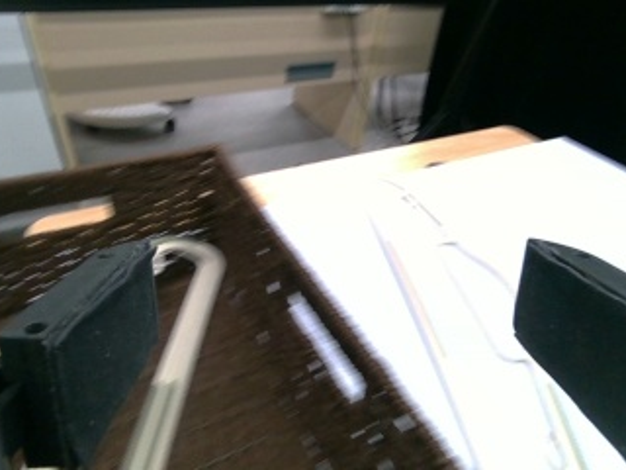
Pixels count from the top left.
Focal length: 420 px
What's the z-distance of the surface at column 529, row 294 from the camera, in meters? 0.094 m
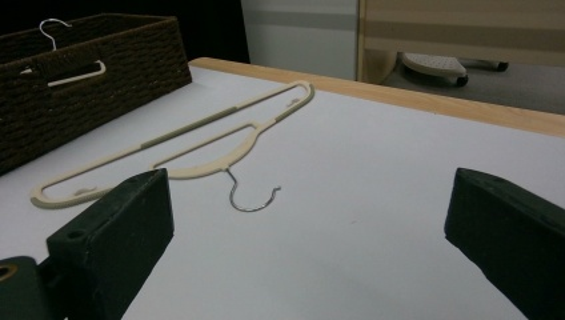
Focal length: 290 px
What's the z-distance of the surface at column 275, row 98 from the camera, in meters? 0.467 m
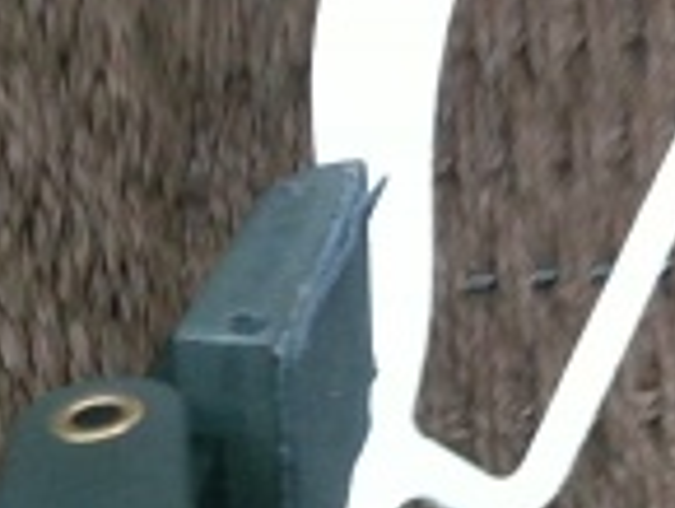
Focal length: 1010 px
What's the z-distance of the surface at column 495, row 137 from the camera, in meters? 0.202 m
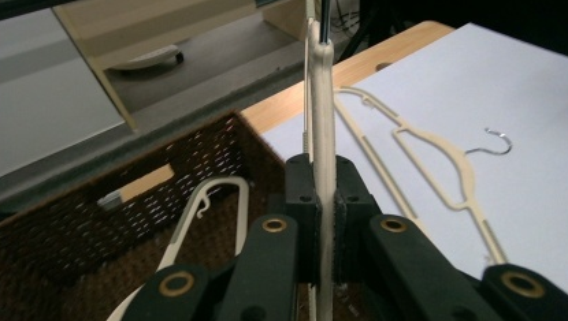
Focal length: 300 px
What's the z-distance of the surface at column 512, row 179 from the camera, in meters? 0.386 m
